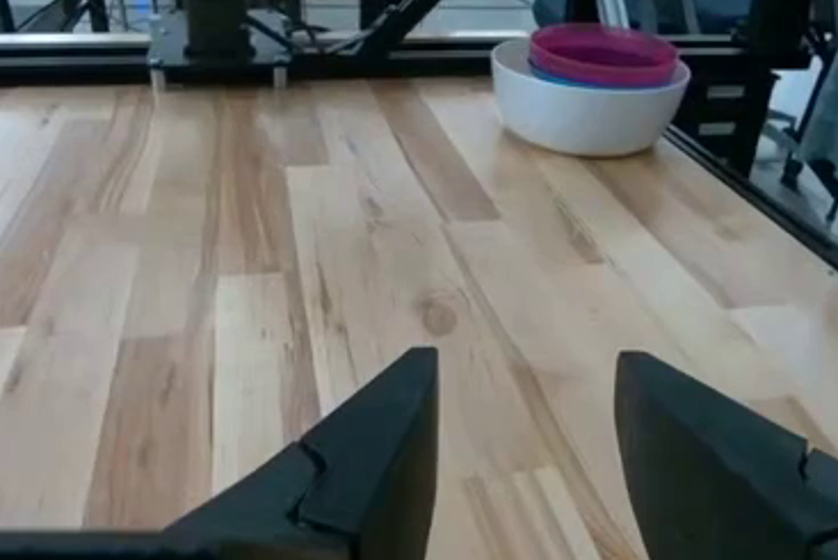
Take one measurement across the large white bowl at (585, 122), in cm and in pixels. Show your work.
True span ~ 13.8 cm
Opposite edges: (496, 89), (672, 115)
Span in pixels = sqrt((672 - 496)**2 + (115 - 89)**2) = 178 px
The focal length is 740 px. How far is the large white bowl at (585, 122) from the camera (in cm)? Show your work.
Distance from the camera = focal length * true span / span in pixels = 740 * 13.8 / 178 = 57.4 cm
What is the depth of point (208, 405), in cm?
30.8
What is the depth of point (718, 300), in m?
0.402
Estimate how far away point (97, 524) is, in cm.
25.5
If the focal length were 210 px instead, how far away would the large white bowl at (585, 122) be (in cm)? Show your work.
Distance from the camera = focal length * true span / span in pixels = 210 * 13.8 / 178 = 16.3 cm
